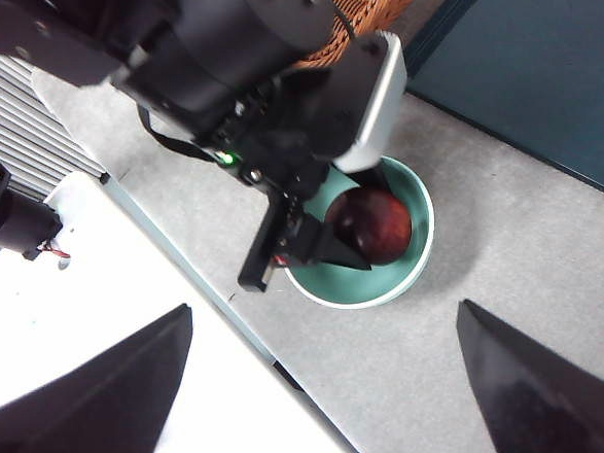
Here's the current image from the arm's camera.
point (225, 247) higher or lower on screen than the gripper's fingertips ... Higher
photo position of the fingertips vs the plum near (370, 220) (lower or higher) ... Lower
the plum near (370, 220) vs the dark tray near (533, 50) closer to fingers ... The plum
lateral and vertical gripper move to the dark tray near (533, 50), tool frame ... Right 17.8 centimetres and up 5.0 centimetres
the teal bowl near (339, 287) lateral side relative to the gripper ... Right
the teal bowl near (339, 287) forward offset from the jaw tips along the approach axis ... 20.6 centimetres
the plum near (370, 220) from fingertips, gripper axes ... Right 3.1 centimetres, down 5.4 centimetres and forward 18.9 centimetres
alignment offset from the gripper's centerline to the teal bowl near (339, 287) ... Right 1.0 centimetres and down 11.7 centimetres
